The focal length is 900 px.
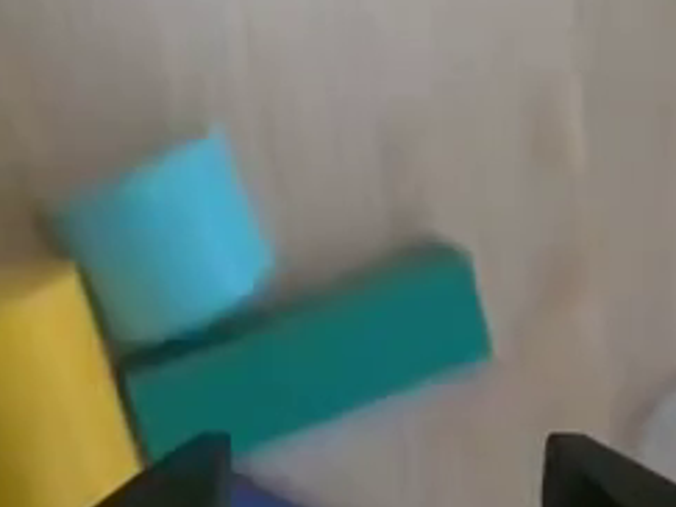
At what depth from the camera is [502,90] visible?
0.190m

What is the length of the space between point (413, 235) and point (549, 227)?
32 millimetres

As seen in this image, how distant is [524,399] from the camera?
209mm

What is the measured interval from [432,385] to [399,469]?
0.068 ft

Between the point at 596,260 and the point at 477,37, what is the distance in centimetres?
5.8

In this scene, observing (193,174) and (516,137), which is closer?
(193,174)

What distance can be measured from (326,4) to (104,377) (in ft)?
0.268

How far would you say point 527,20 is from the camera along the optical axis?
7.43 inches

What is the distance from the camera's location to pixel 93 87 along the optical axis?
166 mm

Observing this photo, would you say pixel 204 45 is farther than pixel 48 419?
Yes

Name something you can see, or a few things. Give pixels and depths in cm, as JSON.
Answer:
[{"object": "green bar", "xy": [312, 349], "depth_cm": 17.8}, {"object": "yellow cylinder", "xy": [26, 402], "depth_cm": 14.7}, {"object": "light-blue cylinder", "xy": [165, 232], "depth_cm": 16.1}]

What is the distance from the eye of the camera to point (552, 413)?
0.212 m

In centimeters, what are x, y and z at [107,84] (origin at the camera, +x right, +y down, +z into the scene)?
(-4.3, -3.1, 16.6)

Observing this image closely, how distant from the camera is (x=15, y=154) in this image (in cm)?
16.4

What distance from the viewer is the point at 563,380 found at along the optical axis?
21.1 cm

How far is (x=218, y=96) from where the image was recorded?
17.3 centimetres

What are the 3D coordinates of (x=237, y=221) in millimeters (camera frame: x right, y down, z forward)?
(-19, -6, 167)

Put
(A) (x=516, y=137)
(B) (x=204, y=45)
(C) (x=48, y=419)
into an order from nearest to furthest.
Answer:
(C) (x=48, y=419)
(B) (x=204, y=45)
(A) (x=516, y=137)
